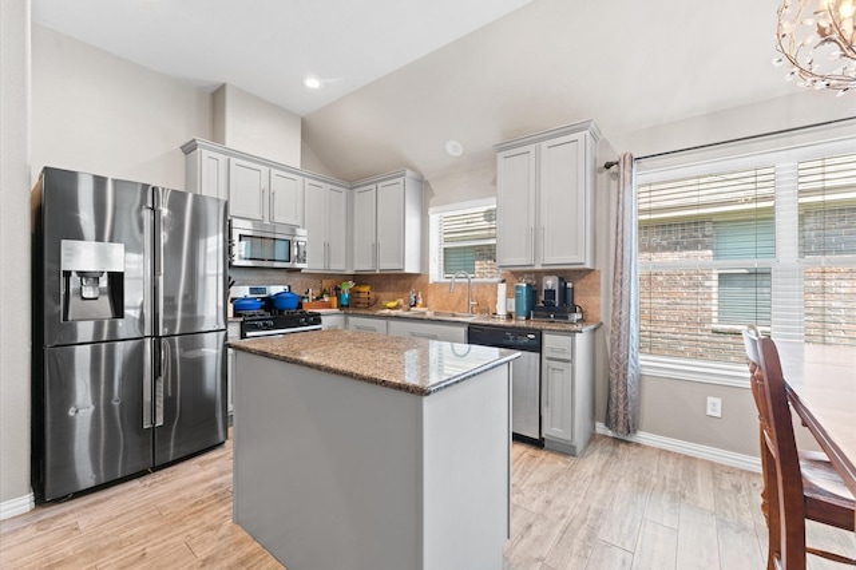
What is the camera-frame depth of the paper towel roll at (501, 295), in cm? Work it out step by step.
Edges: (501, 279), (501, 316)
True span across the line of sight ≈ 35.1 cm
Span in the image = 316 − 279 = 37 px
Focal length ≈ 370 px
Depth = focal length × true span / span in the image = 370 × 35.1 / 37 = 351.0 cm
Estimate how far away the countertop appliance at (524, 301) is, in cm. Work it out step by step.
Edges: (525, 282), (525, 319)
True span across the line of sight ≈ 32.7 cm
Span in the image = 319 − 282 = 37 px
Depth = focal length × true span / span in the image = 370 × 32.7 / 37 = 327.0 cm
